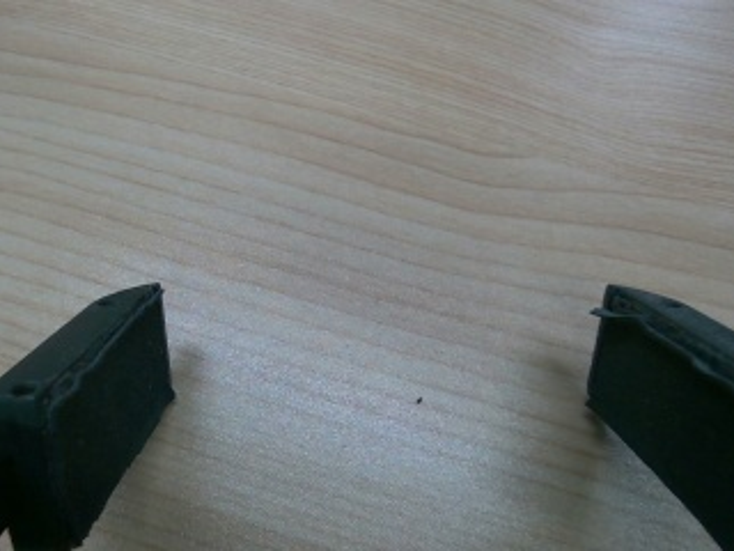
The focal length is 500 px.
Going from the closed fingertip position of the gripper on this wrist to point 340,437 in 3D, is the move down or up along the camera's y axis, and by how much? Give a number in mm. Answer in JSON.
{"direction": "down", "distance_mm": 25}

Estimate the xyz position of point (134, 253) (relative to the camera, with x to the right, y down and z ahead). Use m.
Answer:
(-0.053, -0.005, 0.111)

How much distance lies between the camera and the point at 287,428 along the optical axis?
0.317 feet

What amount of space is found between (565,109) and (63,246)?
13.5 centimetres

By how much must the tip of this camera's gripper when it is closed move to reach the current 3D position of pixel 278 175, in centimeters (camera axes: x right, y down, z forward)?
(-2.4, -3.1, 1.1)

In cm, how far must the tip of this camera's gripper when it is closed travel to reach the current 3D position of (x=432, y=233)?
2.3

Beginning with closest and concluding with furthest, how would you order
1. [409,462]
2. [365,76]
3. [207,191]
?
[409,462] → [207,191] → [365,76]

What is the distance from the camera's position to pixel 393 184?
0.412 ft

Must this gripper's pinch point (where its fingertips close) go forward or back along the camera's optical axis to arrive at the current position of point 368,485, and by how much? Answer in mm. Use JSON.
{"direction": "back", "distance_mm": 19}

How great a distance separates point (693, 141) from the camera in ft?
0.462

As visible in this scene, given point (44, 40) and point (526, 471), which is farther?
point (44, 40)

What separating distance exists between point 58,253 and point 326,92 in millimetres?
80

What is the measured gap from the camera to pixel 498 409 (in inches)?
4.02

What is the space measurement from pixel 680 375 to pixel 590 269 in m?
0.052

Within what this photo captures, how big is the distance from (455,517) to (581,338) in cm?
4.7

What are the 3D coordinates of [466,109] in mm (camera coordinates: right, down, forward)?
(27, -46, 140)

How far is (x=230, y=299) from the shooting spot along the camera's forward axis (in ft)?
0.353

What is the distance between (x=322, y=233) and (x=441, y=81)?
0.062 metres

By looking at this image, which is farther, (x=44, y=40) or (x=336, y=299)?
(x=44, y=40)

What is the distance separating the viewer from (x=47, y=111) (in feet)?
0.419

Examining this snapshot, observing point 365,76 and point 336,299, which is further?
point 365,76

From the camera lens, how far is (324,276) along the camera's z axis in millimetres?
112

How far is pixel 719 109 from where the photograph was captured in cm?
14.7

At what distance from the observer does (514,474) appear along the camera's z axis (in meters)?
0.097

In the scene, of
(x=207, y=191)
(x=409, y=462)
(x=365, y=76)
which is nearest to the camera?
(x=409, y=462)

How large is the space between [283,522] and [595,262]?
89 millimetres

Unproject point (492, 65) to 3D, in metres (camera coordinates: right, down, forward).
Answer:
(0.036, -0.062, 0.148)
